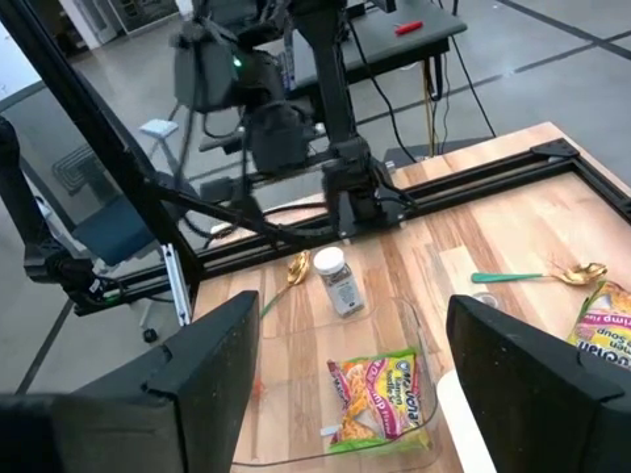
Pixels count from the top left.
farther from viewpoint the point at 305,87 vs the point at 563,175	The point at 305,87
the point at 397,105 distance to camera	3.01m
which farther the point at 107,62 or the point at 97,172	The point at 107,62
